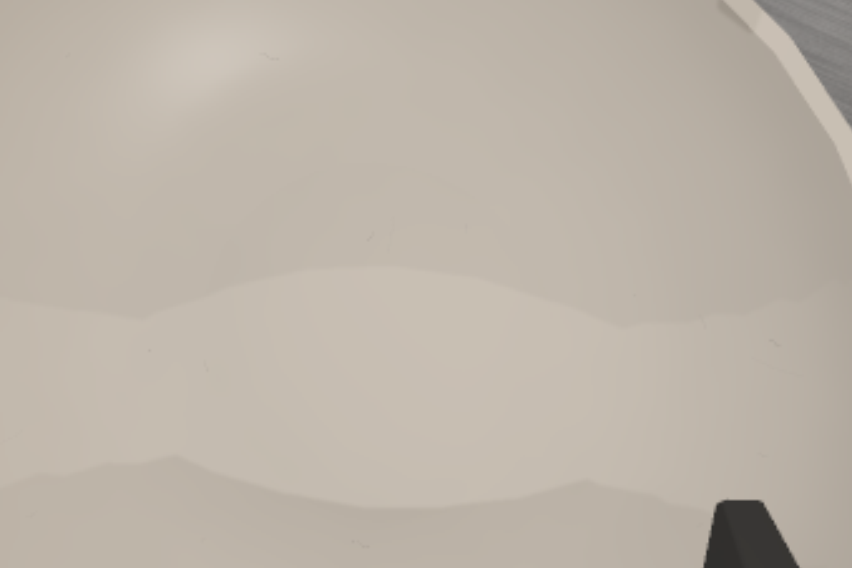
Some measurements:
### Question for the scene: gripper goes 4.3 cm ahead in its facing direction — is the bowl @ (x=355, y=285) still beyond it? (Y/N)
Y

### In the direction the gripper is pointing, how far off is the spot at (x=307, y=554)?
6.7 cm

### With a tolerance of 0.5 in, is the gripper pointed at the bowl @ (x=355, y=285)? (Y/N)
N

